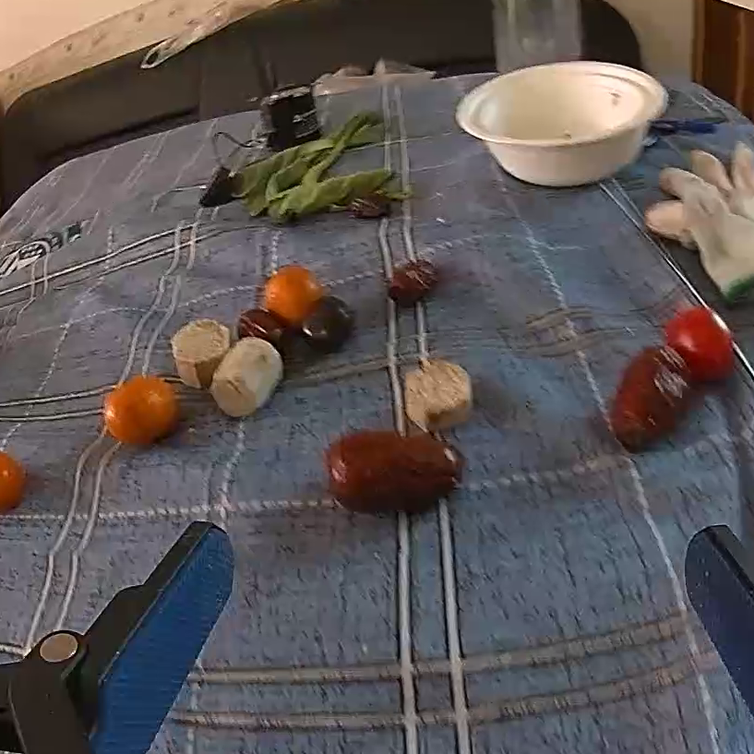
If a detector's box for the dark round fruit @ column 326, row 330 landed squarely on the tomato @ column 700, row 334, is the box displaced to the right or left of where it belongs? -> right
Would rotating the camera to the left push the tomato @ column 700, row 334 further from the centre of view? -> yes
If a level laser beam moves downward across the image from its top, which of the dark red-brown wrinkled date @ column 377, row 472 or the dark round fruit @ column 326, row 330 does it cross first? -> the dark round fruit
